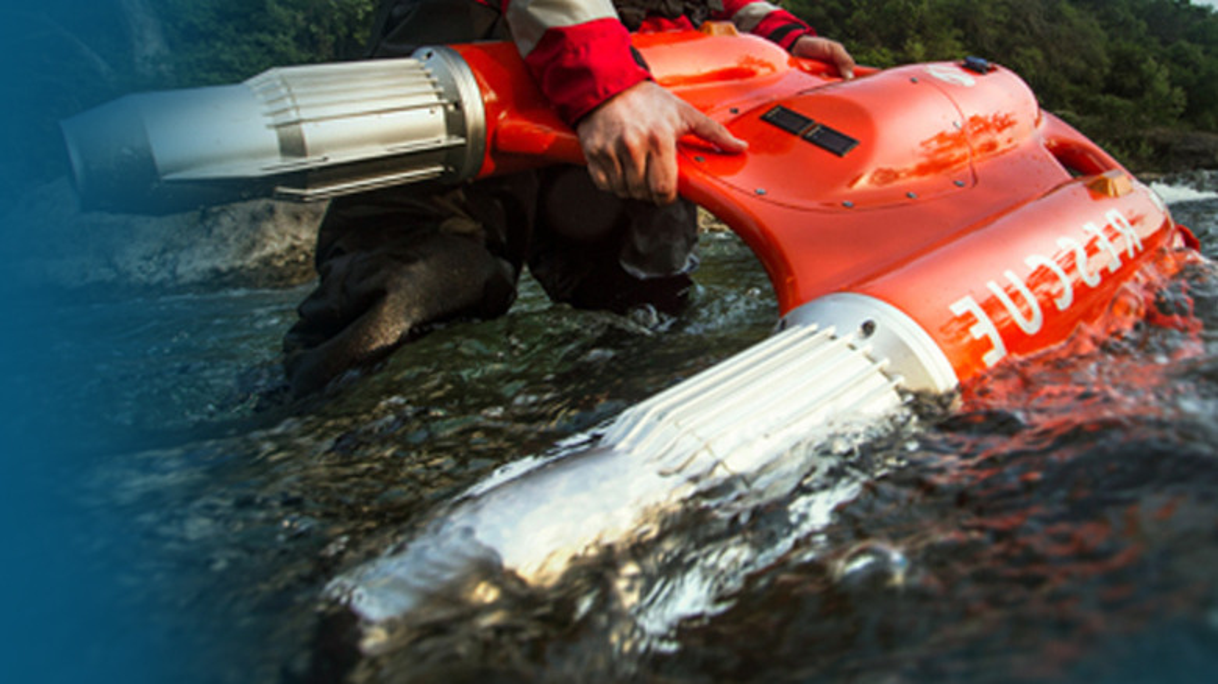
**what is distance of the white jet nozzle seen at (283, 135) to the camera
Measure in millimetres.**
About 915 millimetres.

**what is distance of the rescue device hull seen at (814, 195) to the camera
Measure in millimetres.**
About 969 millimetres.

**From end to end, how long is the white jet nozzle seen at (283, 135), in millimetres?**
About 382 millimetres, I think.

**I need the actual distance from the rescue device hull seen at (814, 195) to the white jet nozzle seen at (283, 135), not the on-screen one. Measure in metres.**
About 0.50 metres, straight-line.

